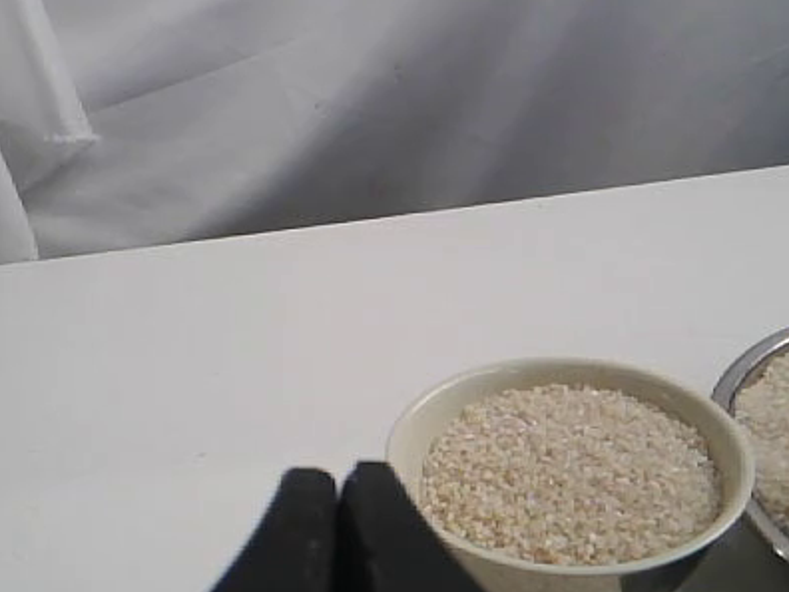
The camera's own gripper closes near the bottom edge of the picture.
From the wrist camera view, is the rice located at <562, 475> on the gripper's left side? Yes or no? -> No
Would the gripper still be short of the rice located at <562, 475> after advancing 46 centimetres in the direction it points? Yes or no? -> No
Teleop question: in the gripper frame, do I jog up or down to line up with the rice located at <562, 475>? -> Down
